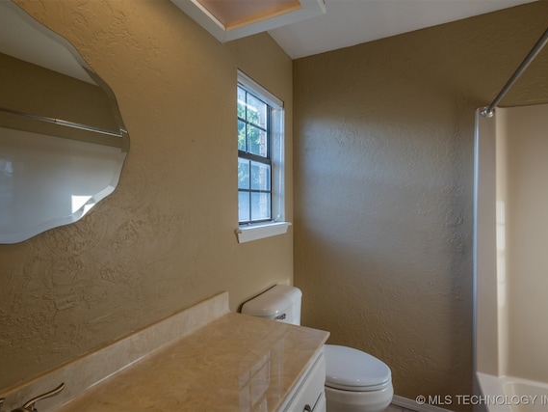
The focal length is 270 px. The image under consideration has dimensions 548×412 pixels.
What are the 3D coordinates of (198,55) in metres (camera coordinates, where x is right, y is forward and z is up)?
(-0.32, 1.17, 0.65)

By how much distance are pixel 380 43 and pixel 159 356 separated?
7.07 feet

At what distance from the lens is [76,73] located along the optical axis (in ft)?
2.51

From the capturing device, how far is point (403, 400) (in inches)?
68.1

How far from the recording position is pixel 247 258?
1.51 meters

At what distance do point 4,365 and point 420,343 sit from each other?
6.41 feet

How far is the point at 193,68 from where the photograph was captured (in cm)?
114

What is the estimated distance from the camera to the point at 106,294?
845 millimetres

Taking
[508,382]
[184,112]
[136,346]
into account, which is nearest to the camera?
[136,346]

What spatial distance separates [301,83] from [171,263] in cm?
164

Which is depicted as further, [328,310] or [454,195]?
[328,310]

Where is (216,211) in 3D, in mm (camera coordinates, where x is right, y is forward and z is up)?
(-272, 1279, -27)

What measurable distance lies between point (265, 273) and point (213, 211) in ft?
2.04

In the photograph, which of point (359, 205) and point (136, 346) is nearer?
point (136, 346)

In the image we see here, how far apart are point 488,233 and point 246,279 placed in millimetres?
1417

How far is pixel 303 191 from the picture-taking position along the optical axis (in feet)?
6.68

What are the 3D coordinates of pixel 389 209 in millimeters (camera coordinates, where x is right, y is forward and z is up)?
(780, 1762, -25)

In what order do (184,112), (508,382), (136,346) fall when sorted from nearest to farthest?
(136,346)
(184,112)
(508,382)

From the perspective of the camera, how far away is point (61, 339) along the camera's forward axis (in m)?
0.74

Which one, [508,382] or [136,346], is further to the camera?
[508,382]

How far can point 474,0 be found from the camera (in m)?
1.45

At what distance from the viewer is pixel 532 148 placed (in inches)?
57.7

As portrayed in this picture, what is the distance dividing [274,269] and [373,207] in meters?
0.80
